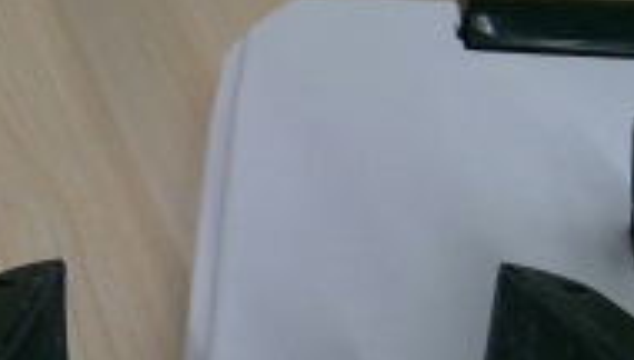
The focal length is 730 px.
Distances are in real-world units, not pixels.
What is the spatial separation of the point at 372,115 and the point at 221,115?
3.4 cm

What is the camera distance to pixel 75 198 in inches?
6.94

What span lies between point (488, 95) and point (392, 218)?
0.040m

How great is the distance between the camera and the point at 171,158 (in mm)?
186

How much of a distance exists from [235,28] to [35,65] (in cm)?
5.8

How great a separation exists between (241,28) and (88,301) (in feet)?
0.304

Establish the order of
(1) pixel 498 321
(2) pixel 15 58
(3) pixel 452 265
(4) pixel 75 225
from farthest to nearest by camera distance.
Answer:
1. (2) pixel 15 58
2. (4) pixel 75 225
3. (3) pixel 452 265
4. (1) pixel 498 321

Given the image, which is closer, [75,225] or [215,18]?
[75,225]

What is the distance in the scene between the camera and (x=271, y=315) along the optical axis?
13.7 cm

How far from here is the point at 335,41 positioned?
0.175 metres

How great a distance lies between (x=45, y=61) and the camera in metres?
0.198

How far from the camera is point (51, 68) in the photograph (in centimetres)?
19.7

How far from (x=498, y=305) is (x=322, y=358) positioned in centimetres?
4.4

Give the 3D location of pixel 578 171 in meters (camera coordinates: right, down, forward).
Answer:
(0.054, -0.001, 0.162)

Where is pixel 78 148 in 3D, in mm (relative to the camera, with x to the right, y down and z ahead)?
(-62, -9, 184)

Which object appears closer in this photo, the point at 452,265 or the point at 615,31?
the point at 452,265

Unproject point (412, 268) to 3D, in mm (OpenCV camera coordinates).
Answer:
(18, 18, 145)

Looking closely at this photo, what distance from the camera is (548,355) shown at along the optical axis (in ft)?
0.284

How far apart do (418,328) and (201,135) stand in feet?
0.271

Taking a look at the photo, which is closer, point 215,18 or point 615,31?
point 615,31

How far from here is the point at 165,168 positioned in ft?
0.605

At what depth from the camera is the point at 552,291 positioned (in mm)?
91

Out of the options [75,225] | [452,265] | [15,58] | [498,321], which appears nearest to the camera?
[498,321]
